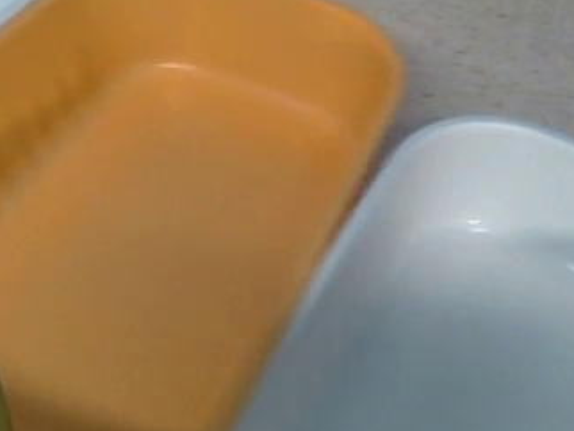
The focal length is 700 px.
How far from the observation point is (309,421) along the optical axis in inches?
10.53

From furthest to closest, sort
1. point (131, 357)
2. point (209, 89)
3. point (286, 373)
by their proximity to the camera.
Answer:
point (209, 89) → point (131, 357) → point (286, 373)

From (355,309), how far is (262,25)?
0.14m

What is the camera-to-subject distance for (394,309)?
11.65 inches

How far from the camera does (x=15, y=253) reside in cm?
30.1

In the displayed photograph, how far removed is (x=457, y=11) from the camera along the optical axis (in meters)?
0.43

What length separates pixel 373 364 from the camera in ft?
0.92

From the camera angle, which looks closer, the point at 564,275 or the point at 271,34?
the point at 564,275

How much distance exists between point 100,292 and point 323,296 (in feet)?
0.34

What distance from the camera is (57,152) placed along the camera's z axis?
13.06 inches

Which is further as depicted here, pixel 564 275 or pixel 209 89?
pixel 209 89

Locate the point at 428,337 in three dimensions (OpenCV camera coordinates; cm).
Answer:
(5.8, 5.0, 28.9)

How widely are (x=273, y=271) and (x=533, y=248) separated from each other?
0.385 ft

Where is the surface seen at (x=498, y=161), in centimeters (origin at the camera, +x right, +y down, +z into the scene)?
(9.0, -2.3, 29.1)

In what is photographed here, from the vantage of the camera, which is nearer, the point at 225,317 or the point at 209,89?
the point at 225,317

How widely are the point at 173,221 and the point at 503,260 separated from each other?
14.8cm

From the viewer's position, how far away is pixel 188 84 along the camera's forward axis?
1.186ft

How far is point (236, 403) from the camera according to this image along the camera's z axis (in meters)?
0.20

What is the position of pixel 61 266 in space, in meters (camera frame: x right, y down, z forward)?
(-0.092, 0.020, 0.299)

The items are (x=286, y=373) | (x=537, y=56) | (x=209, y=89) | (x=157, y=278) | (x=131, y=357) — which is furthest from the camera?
(x=537, y=56)

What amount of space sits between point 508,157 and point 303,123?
106 millimetres

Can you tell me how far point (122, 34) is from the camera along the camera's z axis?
0.34 m

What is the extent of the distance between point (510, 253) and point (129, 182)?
177mm
